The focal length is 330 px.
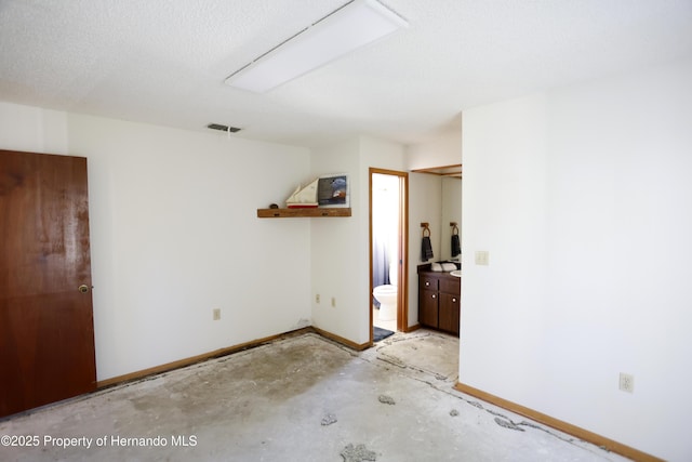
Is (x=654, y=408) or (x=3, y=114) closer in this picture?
(x=654, y=408)

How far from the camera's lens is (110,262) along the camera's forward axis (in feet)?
9.59

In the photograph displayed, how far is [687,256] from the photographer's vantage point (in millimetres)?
1861

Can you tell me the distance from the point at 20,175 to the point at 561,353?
4.08m

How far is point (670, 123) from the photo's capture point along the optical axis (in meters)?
1.90

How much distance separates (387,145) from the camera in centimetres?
385

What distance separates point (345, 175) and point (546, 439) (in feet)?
9.22

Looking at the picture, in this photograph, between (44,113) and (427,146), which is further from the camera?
(427,146)

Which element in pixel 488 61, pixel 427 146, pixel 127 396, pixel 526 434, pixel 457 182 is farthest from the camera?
pixel 457 182

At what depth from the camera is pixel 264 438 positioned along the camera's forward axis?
2.21 meters

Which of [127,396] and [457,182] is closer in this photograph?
[127,396]

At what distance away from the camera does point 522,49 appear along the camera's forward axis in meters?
1.74

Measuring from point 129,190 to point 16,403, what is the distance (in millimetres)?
1775

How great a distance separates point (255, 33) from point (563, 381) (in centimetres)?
284

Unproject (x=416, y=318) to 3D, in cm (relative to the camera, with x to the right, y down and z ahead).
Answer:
(92, 114, 436)

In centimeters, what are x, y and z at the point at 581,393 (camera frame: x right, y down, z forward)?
(157, 108, 222)

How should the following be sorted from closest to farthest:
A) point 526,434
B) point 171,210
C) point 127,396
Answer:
point 526,434 < point 127,396 < point 171,210

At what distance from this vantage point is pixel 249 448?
2117mm

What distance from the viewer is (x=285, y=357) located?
348 centimetres

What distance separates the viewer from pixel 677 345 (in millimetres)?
1898

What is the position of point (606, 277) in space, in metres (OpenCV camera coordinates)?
(1.66, 0.30, 2.12)

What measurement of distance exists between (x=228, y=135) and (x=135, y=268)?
5.11ft

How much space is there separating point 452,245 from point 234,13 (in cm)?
408
